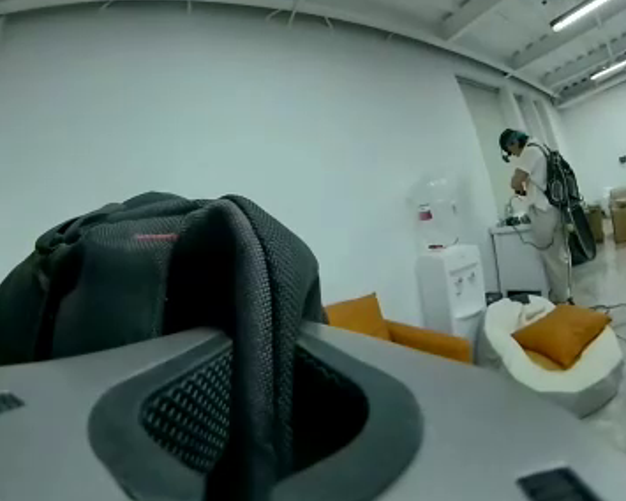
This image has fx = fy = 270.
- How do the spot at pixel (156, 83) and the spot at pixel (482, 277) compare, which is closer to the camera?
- The spot at pixel (156, 83)
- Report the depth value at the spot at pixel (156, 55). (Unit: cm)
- About 113 centimetres
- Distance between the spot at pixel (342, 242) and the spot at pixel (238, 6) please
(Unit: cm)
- About 186 centimetres
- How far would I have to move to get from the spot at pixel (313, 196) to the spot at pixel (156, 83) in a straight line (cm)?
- About 117 centimetres
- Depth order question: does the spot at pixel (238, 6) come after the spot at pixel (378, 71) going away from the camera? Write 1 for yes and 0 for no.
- 0
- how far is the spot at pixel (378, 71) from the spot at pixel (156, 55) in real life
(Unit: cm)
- About 175 centimetres
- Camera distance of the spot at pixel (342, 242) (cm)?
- About 169 centimetres
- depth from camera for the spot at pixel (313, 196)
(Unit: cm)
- About 160 centimetres
